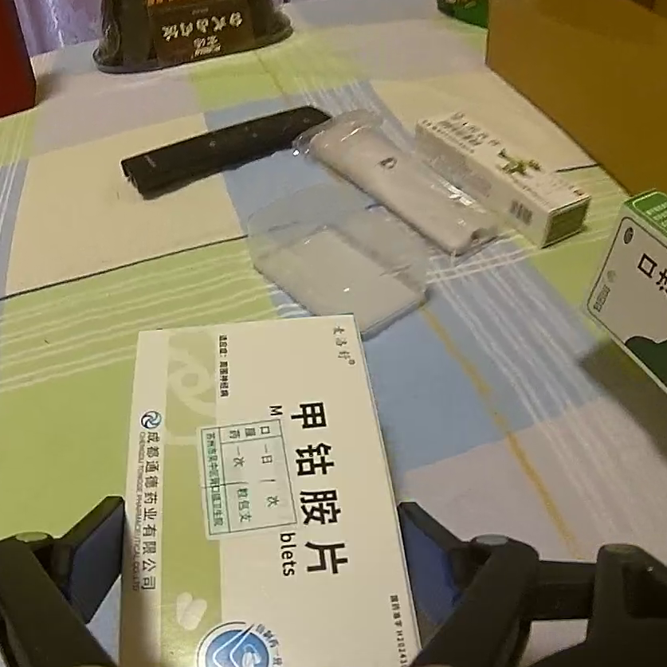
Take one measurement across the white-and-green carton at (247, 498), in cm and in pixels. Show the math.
Real span ≈ 6.8 cm
Opposite edges: (127, 495), (393, 503)
Span in pixels = √((393 − 127)² + (503 − 495)²) = 266 px
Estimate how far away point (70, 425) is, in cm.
25.9
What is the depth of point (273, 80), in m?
0.483
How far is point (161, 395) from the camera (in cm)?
16.7
